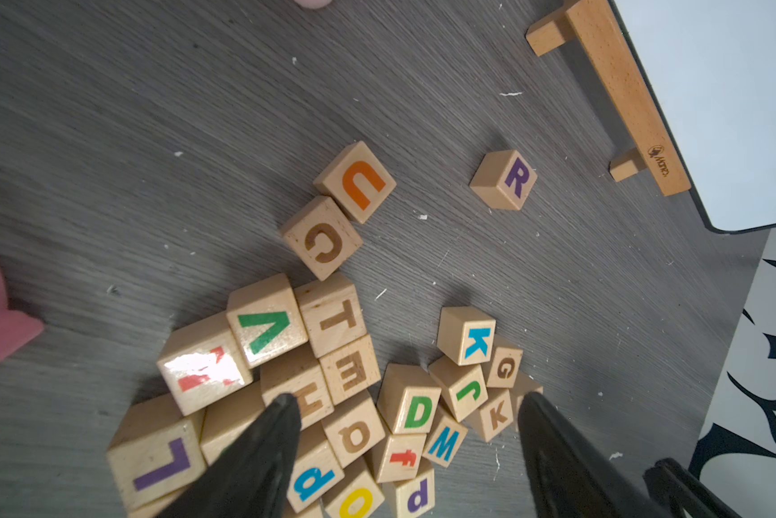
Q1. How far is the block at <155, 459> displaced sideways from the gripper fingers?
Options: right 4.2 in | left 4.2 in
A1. left 4.2 in

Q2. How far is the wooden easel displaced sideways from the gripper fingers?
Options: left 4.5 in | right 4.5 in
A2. right 4.5 in

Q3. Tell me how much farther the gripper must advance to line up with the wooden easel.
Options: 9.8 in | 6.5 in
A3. 6.5 in

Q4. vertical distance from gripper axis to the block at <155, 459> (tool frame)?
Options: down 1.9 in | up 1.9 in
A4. down 1.9 in

